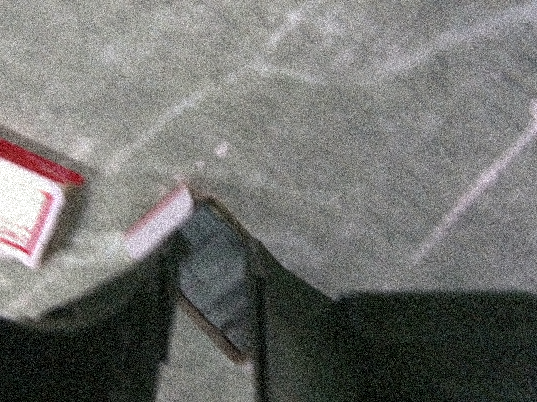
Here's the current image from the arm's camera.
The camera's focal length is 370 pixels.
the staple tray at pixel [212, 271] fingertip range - 1.4 centimeters
